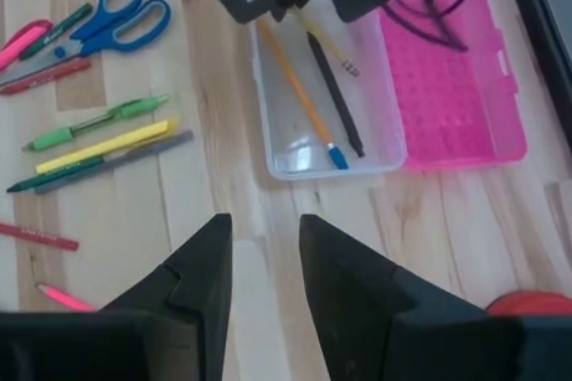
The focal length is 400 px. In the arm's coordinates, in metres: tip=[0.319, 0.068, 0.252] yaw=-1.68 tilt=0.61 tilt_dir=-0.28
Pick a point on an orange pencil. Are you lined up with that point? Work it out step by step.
Orange pencil: pixel (302, 93)
Going straight down, the gripper lands at: (204, 249)
Offset right in the image ≈ 0.096 m
Offset up in the image ≈ 0.154 m
Image right, in the arm's axes = (cos(yaw), sin(yaw)) = (cos(-1.68), sin(-1.68)) = (-0.109, -0.994)
Image up, in the arm's axes = (-sin(yaw), cos(yaw)) = (0.994, -0.109)
Move = offset right × image right + offset up × image up = 0.096 × (-0.109, -0.994) + 0.154 × (0.994, -0.109) = (0.143, -0.112) m
Goal = tip + move = (0.319, 0.068) + (0.143, -0.112) = (0.462, -0.044) m
Distance to move = √(0.143² + (-0.112)²) = 0.182 m
Lined up (within 0.02 m)? 0.182 ≥ 0.02, so no
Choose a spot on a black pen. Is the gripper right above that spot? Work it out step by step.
Black pen: pixel (336, 93)
Going straight down, the gripper lands at: (204, 249)
Offset right in the image ≈ 0.134 m
Offset up in the image ≈ 0.158 m
Image right, in the arm's axes = (cos(yaw), sin(yaw)) = (cos(-1.68), sin(-1.68)) = (-0.109, -0.994)
Image up, in the arm's axes = (-sin(yaw), cos(yaw)) = (0.994, -0.109)
Move = offset right × image right + offset up × image up = 0.134 × (-0.109, -0.994) + 0.158 × (0.994, -0.109) = (0.142, -0.150) m
Goal = tip + move = (0.319, 0.068) + (0.142, -0.150) = (0.461, -0.082) m
Distance to move = √(0.142² + (-0.150)²) = 0.207 m
Lined up (within 0.02 m)? 0.207 ≥ 0.02, so no
